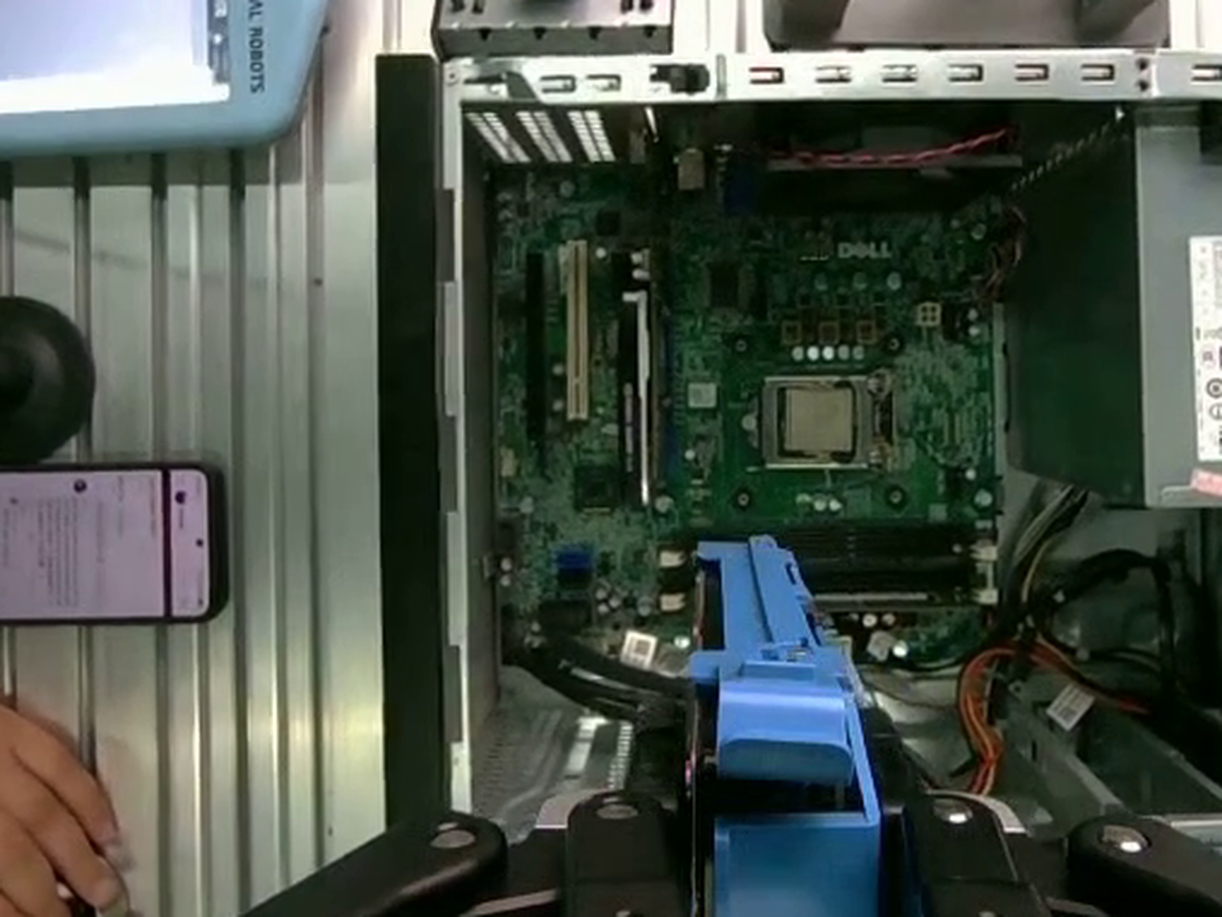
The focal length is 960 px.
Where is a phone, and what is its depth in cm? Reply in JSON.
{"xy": [54, 542], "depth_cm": 46.5}
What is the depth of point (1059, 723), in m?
0.424
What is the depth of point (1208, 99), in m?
0.315
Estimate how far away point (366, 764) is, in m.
0.477
